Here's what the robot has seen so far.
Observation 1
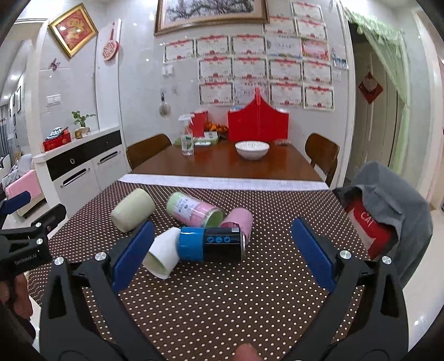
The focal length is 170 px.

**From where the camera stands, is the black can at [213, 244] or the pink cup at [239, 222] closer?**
The black can is nearer.

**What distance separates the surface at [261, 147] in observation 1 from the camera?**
Depth: 0.867 metres.

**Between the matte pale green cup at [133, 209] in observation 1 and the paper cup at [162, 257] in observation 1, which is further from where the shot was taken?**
The matte pale green cup, it's more distant.

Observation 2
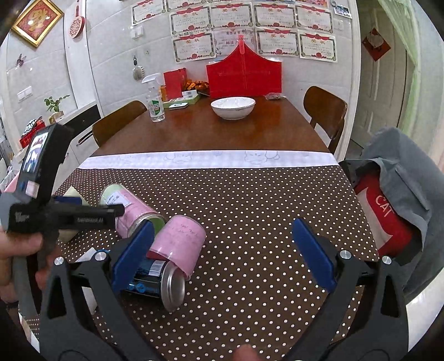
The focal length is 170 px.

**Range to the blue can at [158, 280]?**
Roughly 0.135 metres from the viewpoint.

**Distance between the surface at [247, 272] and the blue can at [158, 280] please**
My estimate is 0.115 metres.

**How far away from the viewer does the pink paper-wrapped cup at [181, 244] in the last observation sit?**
0.181 metres from the camera.

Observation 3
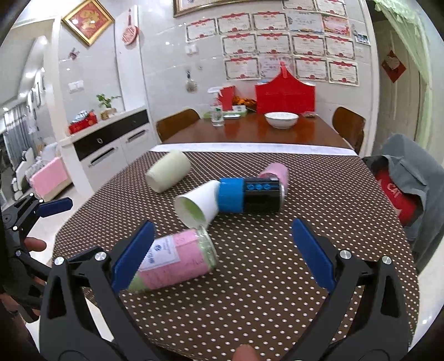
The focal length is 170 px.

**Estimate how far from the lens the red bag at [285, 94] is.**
Depth: 1.011 metres.

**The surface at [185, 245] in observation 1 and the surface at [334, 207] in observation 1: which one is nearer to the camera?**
I'd say the surface at [185, 245] in observation 1.

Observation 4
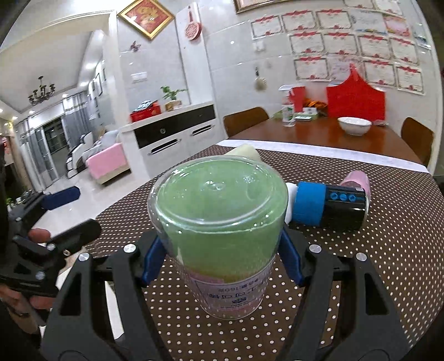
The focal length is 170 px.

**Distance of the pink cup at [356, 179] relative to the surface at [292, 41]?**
1.274 metres

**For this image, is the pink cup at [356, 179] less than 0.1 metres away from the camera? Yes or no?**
no

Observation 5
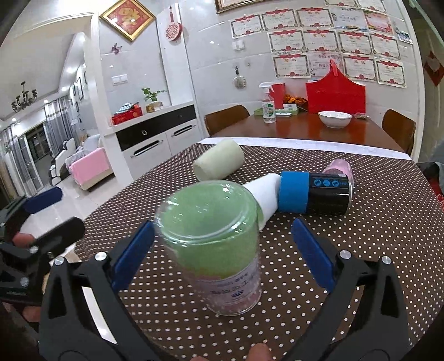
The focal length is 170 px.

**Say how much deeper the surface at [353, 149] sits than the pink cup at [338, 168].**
Estimated 0.169 metres.

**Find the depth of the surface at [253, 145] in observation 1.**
The camera is 0.891 metres from the surface at [253, 145] in observation 1.

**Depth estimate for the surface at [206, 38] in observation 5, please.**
About 1.247 metres.

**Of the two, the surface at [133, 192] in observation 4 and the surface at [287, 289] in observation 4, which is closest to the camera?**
the surface at [287, 289] in observation 4

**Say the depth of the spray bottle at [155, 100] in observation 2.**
Looks like 0.663 metres.

